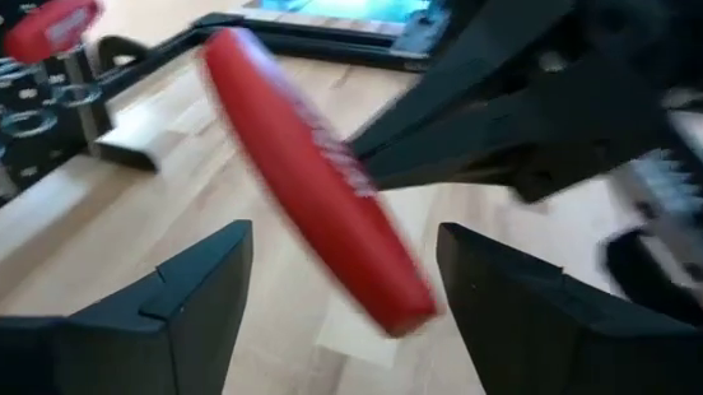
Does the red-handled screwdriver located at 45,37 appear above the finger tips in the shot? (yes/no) yes
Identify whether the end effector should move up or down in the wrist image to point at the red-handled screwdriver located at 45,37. up
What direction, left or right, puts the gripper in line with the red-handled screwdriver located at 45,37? left
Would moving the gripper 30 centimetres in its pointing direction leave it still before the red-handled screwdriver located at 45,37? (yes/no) no
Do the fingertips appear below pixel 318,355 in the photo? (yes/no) no
